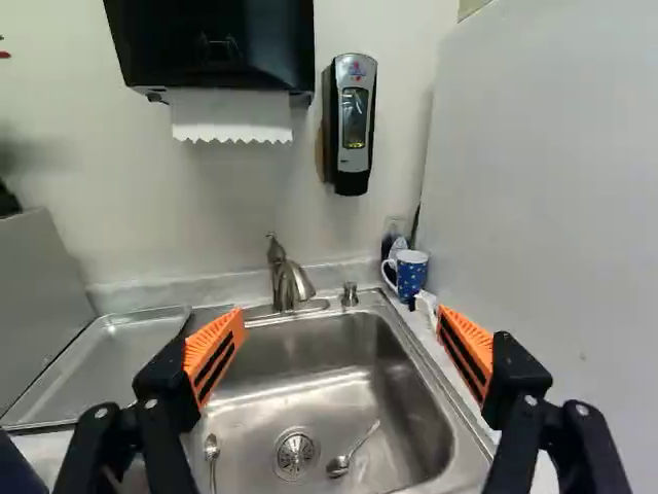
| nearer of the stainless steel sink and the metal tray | The metal tray |
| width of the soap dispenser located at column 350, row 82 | 12.1 centimetres |
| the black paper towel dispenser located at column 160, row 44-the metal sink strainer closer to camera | The black paper towel dispenser |
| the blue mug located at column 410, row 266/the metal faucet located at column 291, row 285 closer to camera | The metal faucet |
